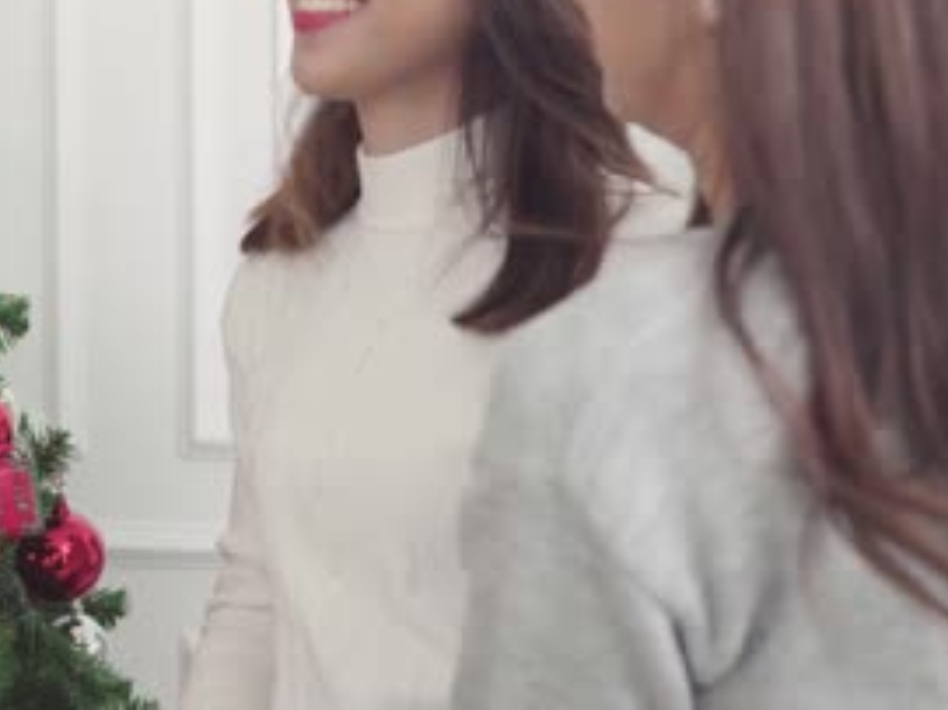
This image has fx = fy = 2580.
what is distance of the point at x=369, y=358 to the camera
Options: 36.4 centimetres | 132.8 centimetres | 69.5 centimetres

132.8 centimetres

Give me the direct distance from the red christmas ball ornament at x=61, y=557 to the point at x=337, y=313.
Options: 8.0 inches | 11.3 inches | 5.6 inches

11.3 inches

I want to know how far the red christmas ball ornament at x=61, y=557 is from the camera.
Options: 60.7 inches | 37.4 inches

60.7 inches

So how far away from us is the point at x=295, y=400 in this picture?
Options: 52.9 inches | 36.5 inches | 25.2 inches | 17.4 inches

52.9 inches

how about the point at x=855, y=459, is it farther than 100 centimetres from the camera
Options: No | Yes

No

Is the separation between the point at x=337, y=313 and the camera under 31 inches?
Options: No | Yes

No

